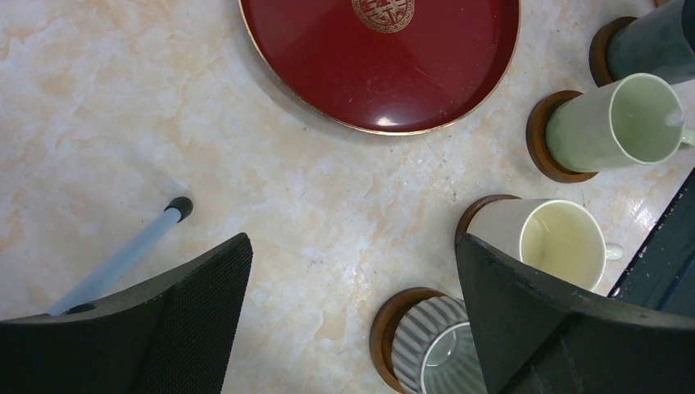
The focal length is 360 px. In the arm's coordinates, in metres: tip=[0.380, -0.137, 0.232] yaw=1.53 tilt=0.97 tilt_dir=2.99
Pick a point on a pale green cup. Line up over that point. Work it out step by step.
Pale green cup: at (604, 131)
Where the gripper would land: (319, 236)
Error right in the picture ≈ 0.258 m
Error up in the picture ≈ 0.098 m
Picture right, in the arm's axes = (cos(yaw), sin(yaw)) = (cos(1.53), sin(1.53)) = (0.041, 0.999)
Picture up, in the arm's axes = (-sin(yaw), cos(yaw)) = (-0.999, 0.041)
Move = error right · picture right + error up · picture up = 0.258 · (0.041, 0.999) + 0.098 · (-0.999, 0.041) = (-0.087, 0.262) m
Target = tip + move = (0.380, -0.137) + (-0.087, 0.262) = (0.293, 0.125) m
Distance to move = √((-0.087)² + 0.262²) = 0.276 m
Lined up before the move (within 0.02 m)? 0.276 ≥ 0.02, so no
